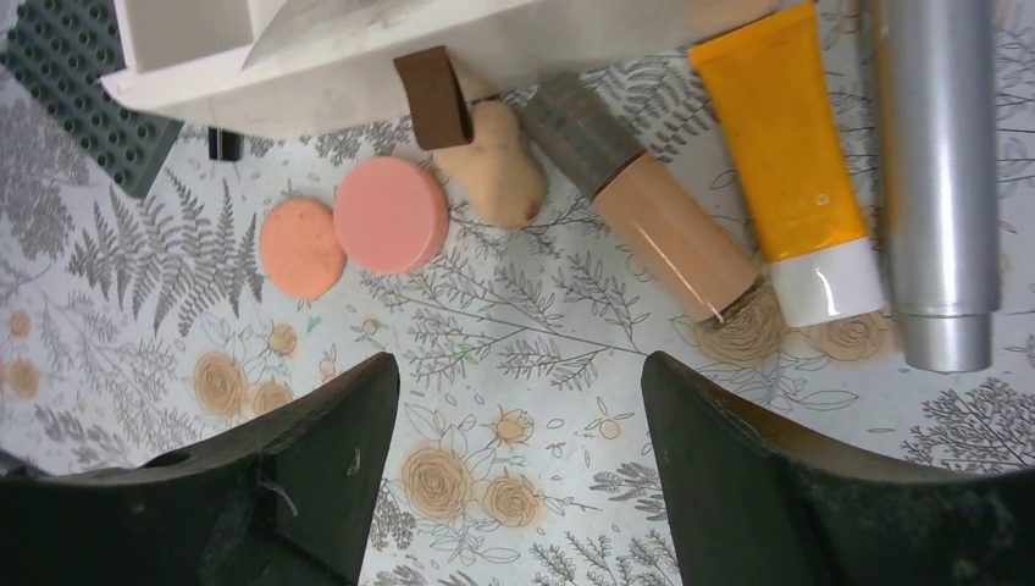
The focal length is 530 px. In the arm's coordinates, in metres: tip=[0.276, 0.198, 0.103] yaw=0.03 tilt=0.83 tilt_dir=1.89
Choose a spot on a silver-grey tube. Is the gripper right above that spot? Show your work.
Silver-grey tube: at (933, 33)
Going straight down, the gripper lands at: (586, 320)
Offset right in the image ~ 0.118 m
Offset up in the image ~ 0.100 m
Image right, in the arm's axes = (cos(yaw), sin(yaw)) = (cos(0.03), sin(0.03)) = (1.000, 0.030)
Image up, in the arm's axes = (-sin(yaw), cos(yaw)) = (-0.030, 1.000)
Move = offset right * image right + offset up * image up = 0.118 * (1.000, 0.030) + 0.100 * (-0.030, 1.000) = (0.115, 0.104) m
Goal = tip + move = (0.276, 0.198) + (0.115, 0.104) = (0.391, 0.302) m
Length of the move = sqrt(0.115**2 + 0.104**2) = 0.155 m
Lined up (within 0.02 m)? 0.155 >= 0.02, so no
